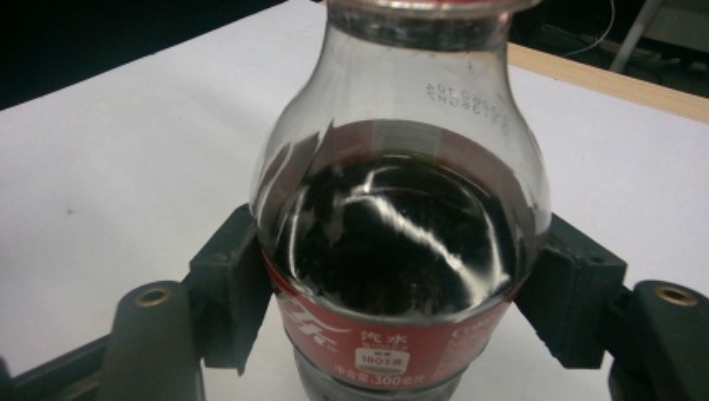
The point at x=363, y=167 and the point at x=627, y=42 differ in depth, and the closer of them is the point at x=363, y=167.
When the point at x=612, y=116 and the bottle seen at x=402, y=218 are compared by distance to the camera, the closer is the bottle seen at x=402, y=218.
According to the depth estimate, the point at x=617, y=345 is 6.7 centimeters from the camera.
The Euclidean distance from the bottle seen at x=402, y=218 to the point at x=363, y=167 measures 1.1 centimeters.
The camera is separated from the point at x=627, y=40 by 124.6 centimeters.
